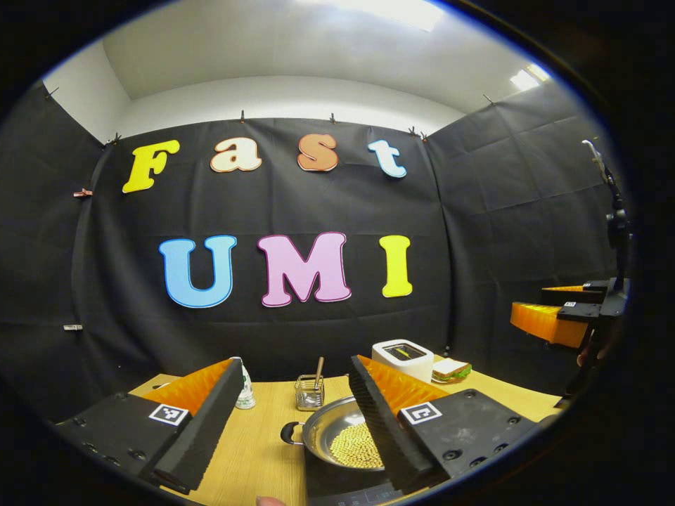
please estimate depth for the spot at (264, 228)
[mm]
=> about 890 mm
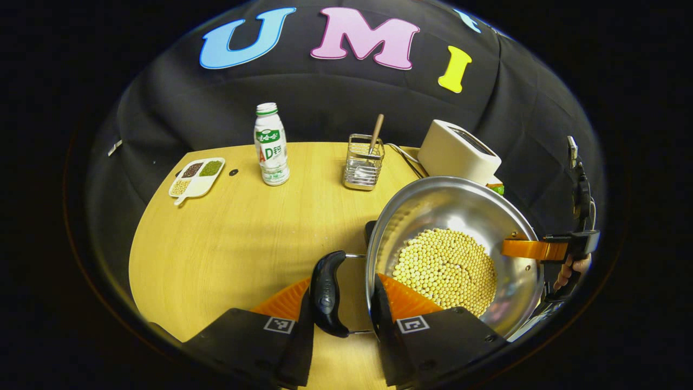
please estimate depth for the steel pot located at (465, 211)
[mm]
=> about 234 mm
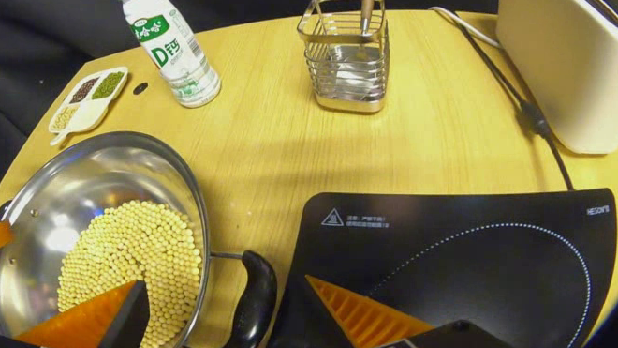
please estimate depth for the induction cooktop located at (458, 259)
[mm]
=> about 175 mm
